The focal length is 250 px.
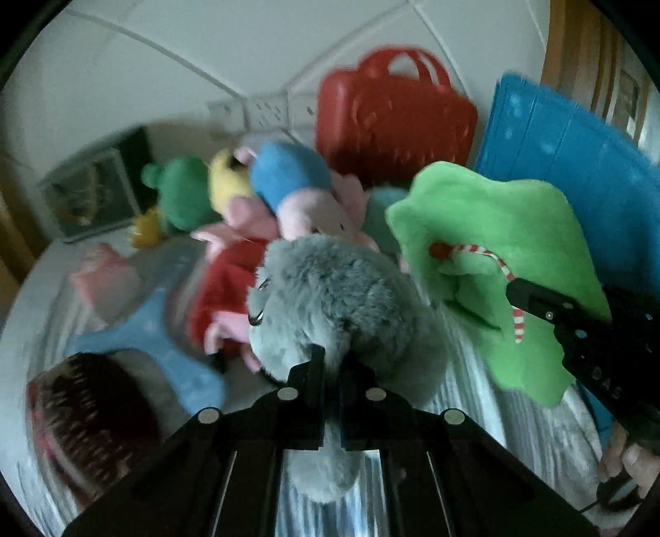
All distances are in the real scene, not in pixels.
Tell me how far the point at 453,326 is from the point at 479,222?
19.3 centimetres

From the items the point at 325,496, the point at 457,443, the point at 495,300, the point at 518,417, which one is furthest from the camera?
the point at 518,417

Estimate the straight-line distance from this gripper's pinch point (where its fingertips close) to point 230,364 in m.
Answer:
0.153

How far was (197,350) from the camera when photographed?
0.238m

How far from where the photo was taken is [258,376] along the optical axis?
0.229 m

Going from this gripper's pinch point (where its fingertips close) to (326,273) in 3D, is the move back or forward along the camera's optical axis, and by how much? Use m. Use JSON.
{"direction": "back", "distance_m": 0.026}

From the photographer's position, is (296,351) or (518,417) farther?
(518,417)

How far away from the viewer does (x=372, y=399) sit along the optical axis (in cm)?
7.3

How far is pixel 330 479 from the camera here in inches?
3.16

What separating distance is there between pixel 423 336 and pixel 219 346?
0.176 meters

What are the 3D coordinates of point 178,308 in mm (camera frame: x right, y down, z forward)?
(-184, 35, 268)

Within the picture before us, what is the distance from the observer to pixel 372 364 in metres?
0.101

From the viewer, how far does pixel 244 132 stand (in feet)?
1.409

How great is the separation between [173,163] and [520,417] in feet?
1.834

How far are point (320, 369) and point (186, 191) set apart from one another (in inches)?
12.77

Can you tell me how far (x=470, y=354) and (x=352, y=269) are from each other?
23.0 centimetres

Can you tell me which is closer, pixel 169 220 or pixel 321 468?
pixel 321 468

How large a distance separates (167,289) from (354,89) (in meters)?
0.389

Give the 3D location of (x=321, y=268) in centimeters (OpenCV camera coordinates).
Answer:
(-0.4, -0.5, 10.5)

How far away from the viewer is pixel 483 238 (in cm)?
12.3

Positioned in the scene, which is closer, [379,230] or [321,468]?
[321,468]

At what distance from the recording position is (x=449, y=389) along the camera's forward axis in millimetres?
228

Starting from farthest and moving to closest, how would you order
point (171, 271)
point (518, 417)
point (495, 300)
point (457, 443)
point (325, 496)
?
1. point (171, 271)
2. point (518, 417)
3. point (495, 300)
4. point (325, 496)
5. point (457, 443)

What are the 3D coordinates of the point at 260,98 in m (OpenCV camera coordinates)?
(-0.135, -0.351, 0.389)

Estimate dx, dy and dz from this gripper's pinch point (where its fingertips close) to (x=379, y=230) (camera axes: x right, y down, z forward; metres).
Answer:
(0.058, -0.092, 0.162)

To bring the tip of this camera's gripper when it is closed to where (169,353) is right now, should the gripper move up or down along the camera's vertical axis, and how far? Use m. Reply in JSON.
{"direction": "down", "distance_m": 0.046}

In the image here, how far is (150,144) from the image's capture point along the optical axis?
0.362 m
